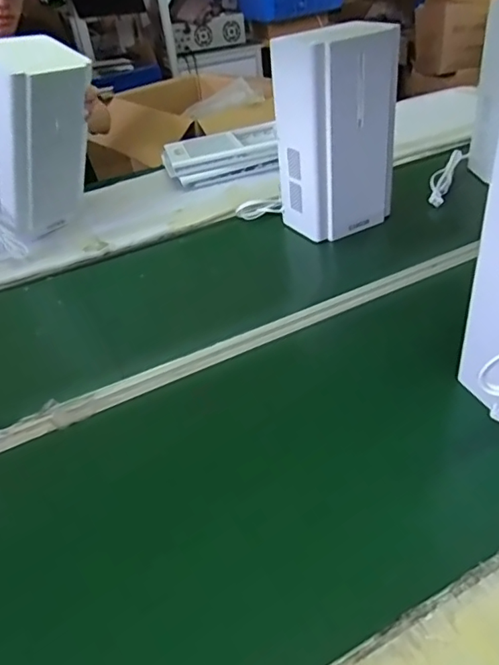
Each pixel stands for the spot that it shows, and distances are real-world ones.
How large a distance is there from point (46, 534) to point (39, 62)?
2.653ft

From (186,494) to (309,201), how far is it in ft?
1.927

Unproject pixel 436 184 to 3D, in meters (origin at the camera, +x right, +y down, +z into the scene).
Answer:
(0.411, -0.325, 1.152)

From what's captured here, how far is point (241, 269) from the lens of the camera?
1.181m

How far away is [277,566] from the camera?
0.756 meters

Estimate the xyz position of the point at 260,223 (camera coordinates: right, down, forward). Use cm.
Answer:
(2.4, -23.8, 114.5)

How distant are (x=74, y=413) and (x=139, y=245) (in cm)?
51.8

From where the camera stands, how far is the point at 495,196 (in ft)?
1.746

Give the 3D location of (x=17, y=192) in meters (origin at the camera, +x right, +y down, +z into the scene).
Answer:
(-0.458, -0.276, 1.037)

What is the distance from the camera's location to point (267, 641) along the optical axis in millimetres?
724

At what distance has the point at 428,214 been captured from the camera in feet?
3.742

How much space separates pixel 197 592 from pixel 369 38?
3.048 ft

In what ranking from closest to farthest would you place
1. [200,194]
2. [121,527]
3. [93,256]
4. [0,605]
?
[0,605] → [121,527] → [93,256] → [200,194]

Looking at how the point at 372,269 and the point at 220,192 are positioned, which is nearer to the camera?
the point at 372,269

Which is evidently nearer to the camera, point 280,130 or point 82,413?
point 82,413

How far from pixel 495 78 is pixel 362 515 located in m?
0.975

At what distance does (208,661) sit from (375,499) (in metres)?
0.317

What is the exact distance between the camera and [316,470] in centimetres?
77.0

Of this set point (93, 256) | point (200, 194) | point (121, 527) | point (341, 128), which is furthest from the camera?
point (200, 194)

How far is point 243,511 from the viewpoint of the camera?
78.6 cm

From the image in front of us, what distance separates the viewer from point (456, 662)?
0.413m

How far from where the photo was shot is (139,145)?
5.781 feet

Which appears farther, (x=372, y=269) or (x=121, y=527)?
(x=372, y=269)
